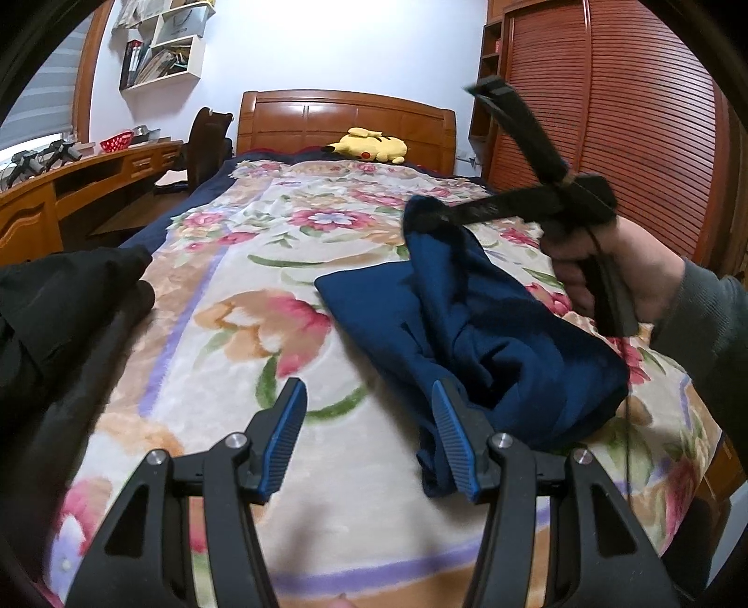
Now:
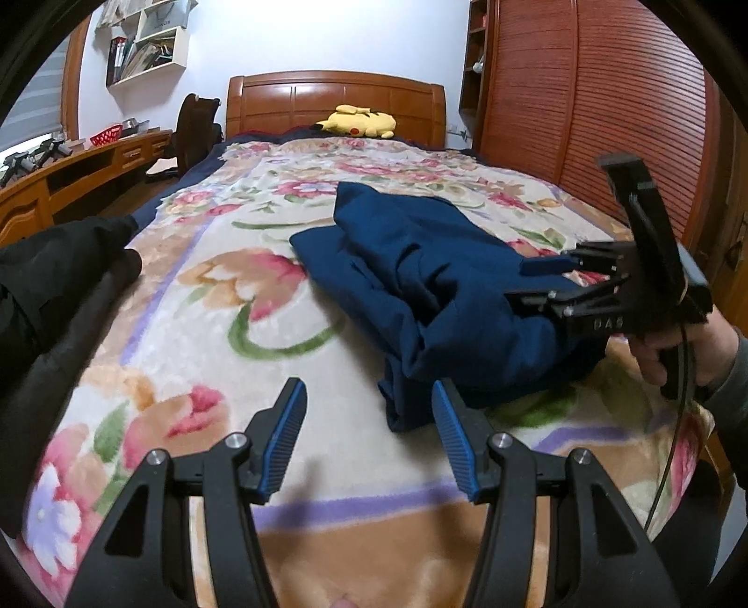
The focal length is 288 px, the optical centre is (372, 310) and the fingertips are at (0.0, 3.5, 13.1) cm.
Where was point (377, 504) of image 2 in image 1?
[411, 568]
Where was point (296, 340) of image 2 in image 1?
[326, 401]
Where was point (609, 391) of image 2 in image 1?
[617, 445]
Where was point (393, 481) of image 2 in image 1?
[429, 546]
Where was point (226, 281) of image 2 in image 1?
[248, 328]
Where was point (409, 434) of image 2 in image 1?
[446, 500]
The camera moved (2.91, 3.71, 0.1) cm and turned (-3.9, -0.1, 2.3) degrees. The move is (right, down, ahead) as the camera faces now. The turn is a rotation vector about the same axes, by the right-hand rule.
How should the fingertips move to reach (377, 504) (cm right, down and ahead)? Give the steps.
In image 1: (411, 568)
Lens distortion: too large to triangulate
Estimated depth ≈ 11.9 cm
Right of the camera ≈ 0.3 cm
Down from the camera ≈ 9.6 cm
From the fingertips = (right, down, depth) - fingertips = (0.3, 9.6, 11.9) - (0.0, 3.5, 13.1) = (0.3, 6.1, -1.2) cm
Between the fingers? no
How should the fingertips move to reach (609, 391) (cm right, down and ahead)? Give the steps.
In image 1: (617, 445)
Lens distortion: too large to triangulate
Estimated depth ≈ 18.6 cm
Right of the camera ≈ 21.5 cm
Down from the camera ≈ 7.3 cm
From the fingertips = (right, down, depth) - fingertips = (21.5, 7.3, 18.6) - (0.0, 3.5, 13.1) = (21.5, 3.8, 5.5) cm
Between the fingers? no
